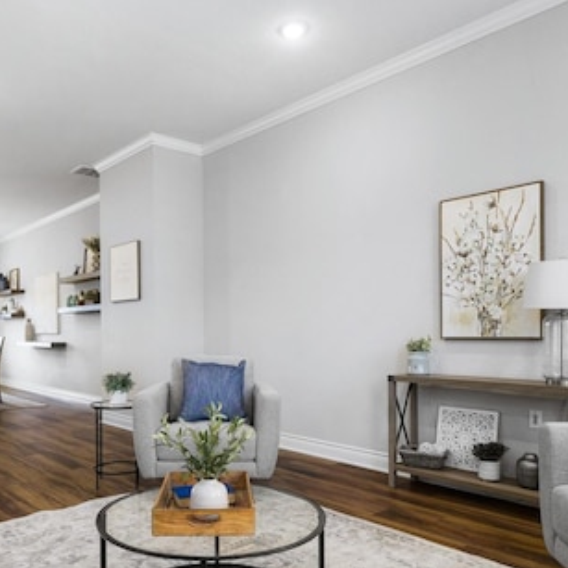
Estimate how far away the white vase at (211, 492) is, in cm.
179.2
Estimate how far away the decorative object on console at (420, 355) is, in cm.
360.9
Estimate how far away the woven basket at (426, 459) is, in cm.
349.7
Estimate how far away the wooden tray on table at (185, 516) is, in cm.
169.8
